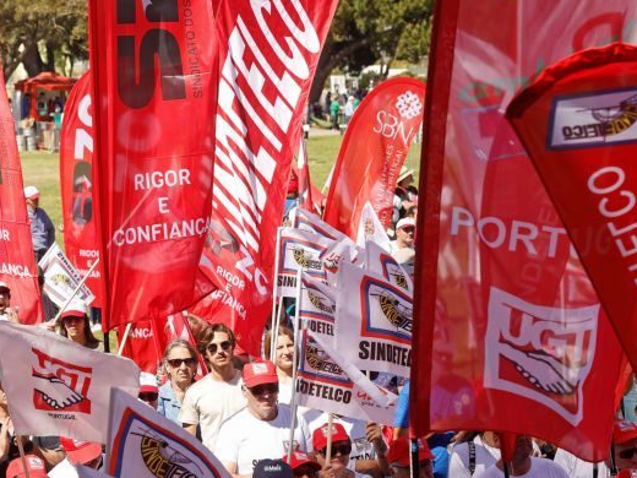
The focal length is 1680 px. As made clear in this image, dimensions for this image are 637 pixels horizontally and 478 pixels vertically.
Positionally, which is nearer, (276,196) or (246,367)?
(246,367)

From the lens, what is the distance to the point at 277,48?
12.6 m

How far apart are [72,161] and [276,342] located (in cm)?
379

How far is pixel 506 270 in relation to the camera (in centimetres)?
641

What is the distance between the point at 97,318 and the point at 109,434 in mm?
14269

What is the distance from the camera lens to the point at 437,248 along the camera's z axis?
639 centimetres

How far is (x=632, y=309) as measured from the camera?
570 centimetres

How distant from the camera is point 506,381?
21.0ft

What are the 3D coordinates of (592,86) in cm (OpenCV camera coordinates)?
(88, -49, 543)

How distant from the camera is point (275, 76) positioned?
1253 centimetres

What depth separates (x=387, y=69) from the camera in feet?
221

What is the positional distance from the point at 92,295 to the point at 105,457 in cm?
773

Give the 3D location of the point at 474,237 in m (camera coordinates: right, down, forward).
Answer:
(0.59, -0.01, 6.41)

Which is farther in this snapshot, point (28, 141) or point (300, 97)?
point (28, 141)

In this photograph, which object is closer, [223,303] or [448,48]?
[448,48]

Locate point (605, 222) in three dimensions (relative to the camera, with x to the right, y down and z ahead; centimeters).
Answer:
(95, -5, 560)

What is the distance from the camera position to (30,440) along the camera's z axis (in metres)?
10.9

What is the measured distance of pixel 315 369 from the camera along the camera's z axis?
10.5m

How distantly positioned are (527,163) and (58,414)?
9.67 feet

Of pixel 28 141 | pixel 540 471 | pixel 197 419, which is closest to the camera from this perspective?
pixel 540 471

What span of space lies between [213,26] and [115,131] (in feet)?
3.13

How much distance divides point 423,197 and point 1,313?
282 inches

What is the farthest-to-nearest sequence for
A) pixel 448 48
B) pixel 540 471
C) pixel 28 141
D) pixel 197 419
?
1. pixel 28 141
2. pixel 197 419
3. pixel 540 471
4. pixel 448 48
